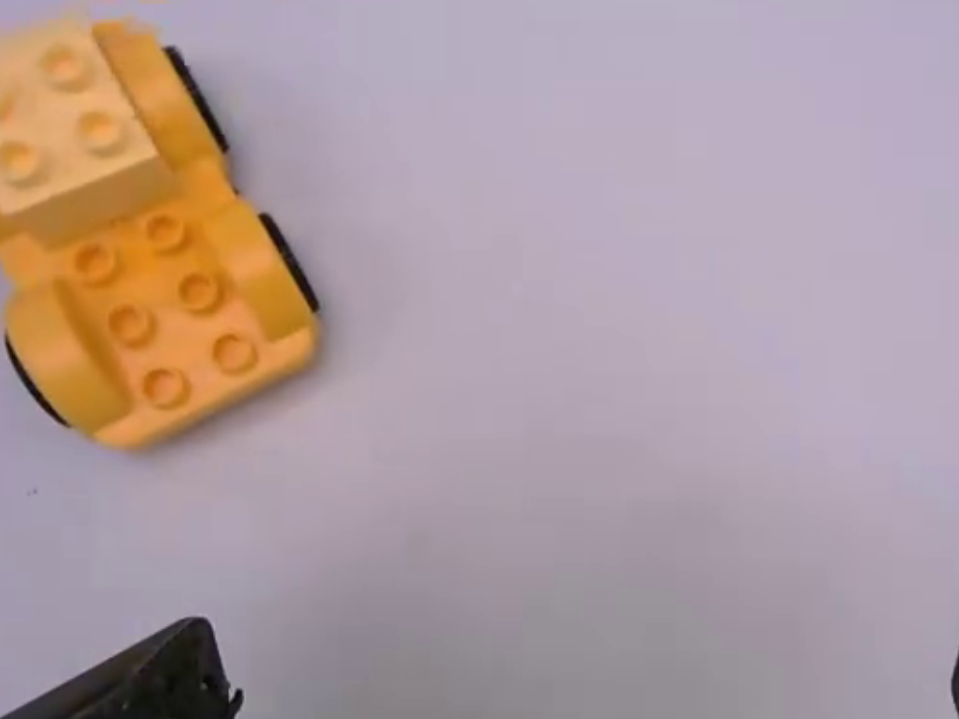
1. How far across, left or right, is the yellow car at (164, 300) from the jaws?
left: 9.5 centimetres
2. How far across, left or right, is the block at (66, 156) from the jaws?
left: 10.6 centimetres
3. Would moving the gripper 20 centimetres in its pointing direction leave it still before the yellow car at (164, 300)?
no
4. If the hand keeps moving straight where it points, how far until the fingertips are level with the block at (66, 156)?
about 8.5 centimetres
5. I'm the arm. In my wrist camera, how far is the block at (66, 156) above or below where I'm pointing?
up: 4.8 centimetres
